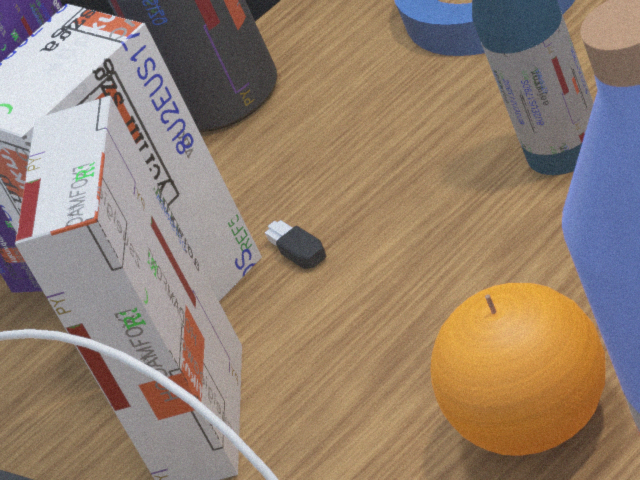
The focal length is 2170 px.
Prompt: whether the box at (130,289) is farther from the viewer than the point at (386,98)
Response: no

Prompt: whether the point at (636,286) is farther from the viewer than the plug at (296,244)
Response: no

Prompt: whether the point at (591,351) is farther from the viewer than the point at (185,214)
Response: no

